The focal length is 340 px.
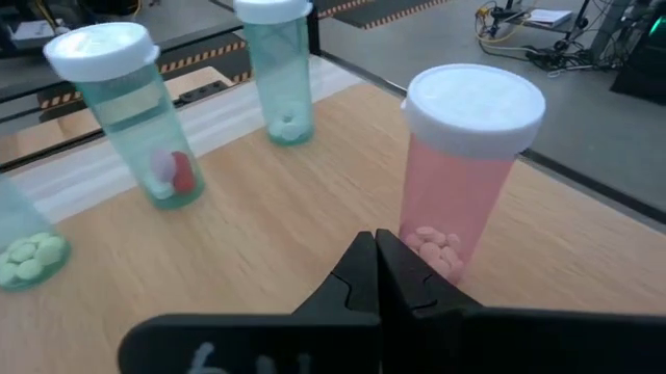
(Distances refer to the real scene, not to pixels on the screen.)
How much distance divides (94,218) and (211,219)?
4.5cm

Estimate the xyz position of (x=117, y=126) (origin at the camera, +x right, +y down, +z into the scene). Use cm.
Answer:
(-6.7, -1.9, 10.2)

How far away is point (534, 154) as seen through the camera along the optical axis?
1601mm

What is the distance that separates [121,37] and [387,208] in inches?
3.84

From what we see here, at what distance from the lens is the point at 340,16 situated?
116.46 inches

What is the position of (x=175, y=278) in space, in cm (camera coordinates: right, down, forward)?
(-5.1, 2.8, 10.6)

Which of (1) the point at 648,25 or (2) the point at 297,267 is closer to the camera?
(2) the point at 297,267

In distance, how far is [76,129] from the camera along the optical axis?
419 mm

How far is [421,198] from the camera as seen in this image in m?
0.085

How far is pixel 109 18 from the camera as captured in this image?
9.579ft

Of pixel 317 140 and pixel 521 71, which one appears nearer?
pixel 317 140

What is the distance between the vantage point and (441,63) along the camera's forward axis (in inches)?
90.44

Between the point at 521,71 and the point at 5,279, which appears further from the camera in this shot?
the point at 521,71

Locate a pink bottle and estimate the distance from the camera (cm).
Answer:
[469,165], 7.1 cm

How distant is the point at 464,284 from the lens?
4.03 inches

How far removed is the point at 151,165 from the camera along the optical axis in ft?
0.379

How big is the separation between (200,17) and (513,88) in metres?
3.630

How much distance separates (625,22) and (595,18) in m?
0.279
